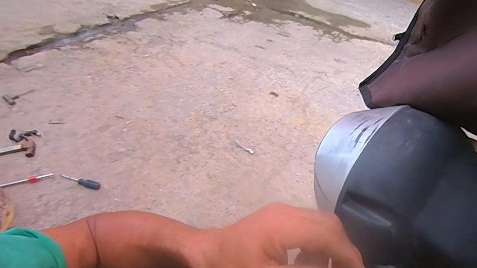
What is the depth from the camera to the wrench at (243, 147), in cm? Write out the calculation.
Edges: (235, 141), (253, 153)
True size across the line of sight ≈ 12.0 cm
Apparent size = sqrt((253 - 235)^2 + (153 - 141)^2) = 22 px
Focal length ≈ 240 px
Distance = focal length * true size / apparent size = 240 * 12.0 / 22 = 130.9 cm
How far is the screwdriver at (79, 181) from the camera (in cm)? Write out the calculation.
Edges: (60, 176), (100, 186)
True size across the line of sight ≈ 17.7 cm
Apparent size = sqrt((100 - 60)^2 + (186 - 176)^2) = 41 px
Distance = focal length * true size / apparent size = 240 * 17.7 / 41 = 103.6 cm
